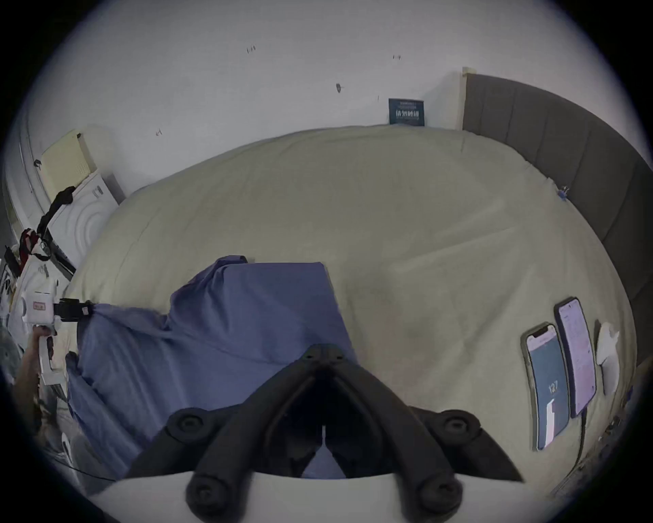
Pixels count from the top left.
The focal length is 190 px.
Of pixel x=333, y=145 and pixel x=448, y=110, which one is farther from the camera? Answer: Pixel x=448, y=110
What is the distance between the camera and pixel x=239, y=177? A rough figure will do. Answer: 0.44 metres
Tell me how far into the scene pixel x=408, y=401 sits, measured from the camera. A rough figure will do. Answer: 0.12 metres
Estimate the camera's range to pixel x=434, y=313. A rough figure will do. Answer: 0.17 metres
